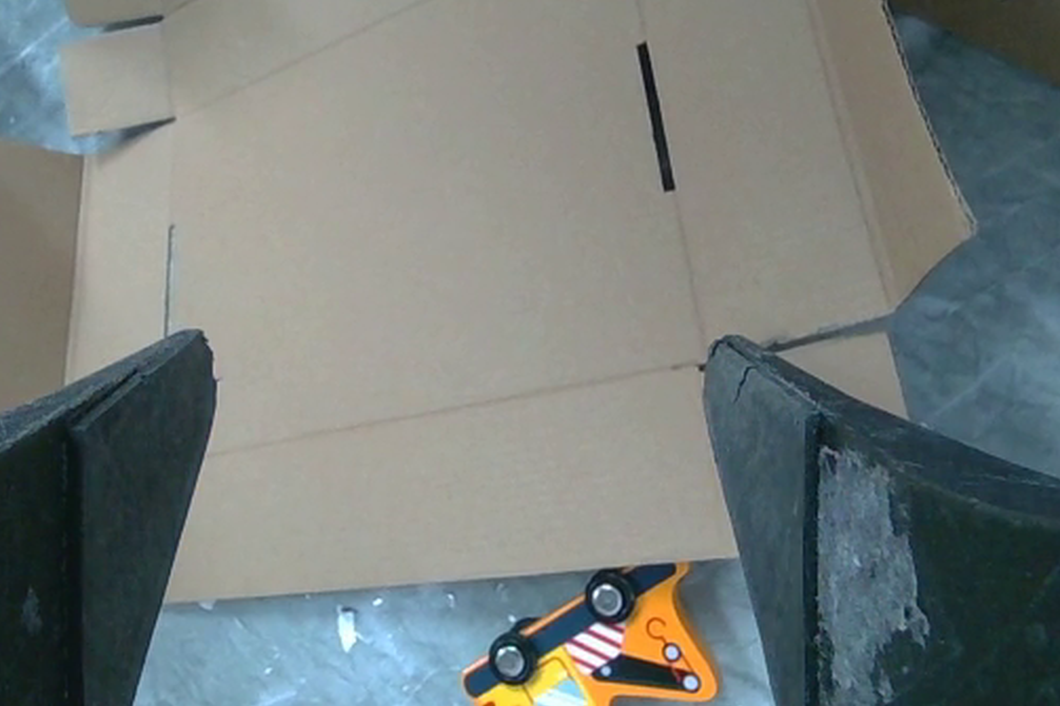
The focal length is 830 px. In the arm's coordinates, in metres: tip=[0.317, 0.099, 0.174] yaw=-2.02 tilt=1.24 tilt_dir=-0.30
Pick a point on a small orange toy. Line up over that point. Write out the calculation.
Small orange toy: at (622, 643)
Where the gripper would land: (649, 423)
Offset right in the image ~ -0.015 m
Offset up in the image ~ -0.067 m
Image right, in the arm's axes = (cos(yaw), sin(yaw)) = (cos(-2.02), sin(-2.02)) = (-0.434, -0.901)
Image up, in the arm's axes = (-sin(yaw), cos(yaw)) = (0.901, -0.434)
Move = offset right * image right + offset up * image up = -0.015 * (-0.434, -0.901) + (-0.067) * (0.901, -0.434) = (-0.054, 0.043) m
Target = tip + move = (0.317, 0.099) + (-0.054, 0.043) = (0.263, 0.142) m
Length of the move = sqrt((-0.054)**2 + 0.043**2) = 0.069 m
Lined up already (within 0.02 m)? 0.069 >= 0.02, so no
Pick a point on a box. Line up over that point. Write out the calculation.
Box: at (508, 138)
Where the gripper would land: (649, 423)
Offset right in the image ~ -0.050 m
Offset up in the image ~ 0.113 m
Image right, in the arm's axes = (cos(yaw), sin(yaw)) = (cos(-2.02), sin(-2.02)) = (-0.434, -0.901)
Image up, in the arm's axes = (-sin(yaw), cos(yaw)) = (0.901, -0.434)
Move = offset right * image right + offset up * image up = -0.050 * (-0.434, -0.901) + 0.113 * (0.901, -0.434) = (0.124, -0.004) m
Target = tip + move = (0.317, 0.099) + (0.124, -0.004) = (0.441, 0.095) m
Length of the move = sqrt(0.124**2 + (-0.004)**2) = 0.124 m
Lined up already (within 0.02 m)? 0.124 >= 0.02, so no
